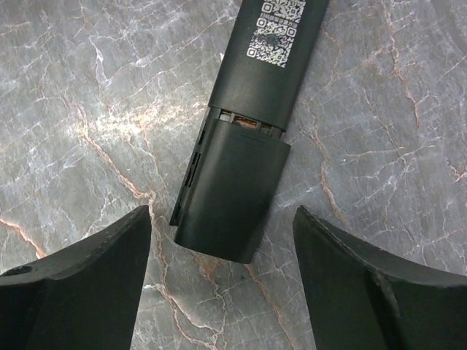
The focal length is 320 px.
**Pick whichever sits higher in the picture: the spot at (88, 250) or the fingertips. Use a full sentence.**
In the picture, the fingertips appear higher than the spot at (88, 250).

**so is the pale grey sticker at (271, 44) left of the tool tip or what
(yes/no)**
no

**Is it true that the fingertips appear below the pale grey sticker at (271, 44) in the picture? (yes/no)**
Yes.

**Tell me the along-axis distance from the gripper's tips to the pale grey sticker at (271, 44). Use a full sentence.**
Along the gripper's pointing direction, the pale grey sticker at (271, 44) lies ahead of the fingertips by 5.7 cm.

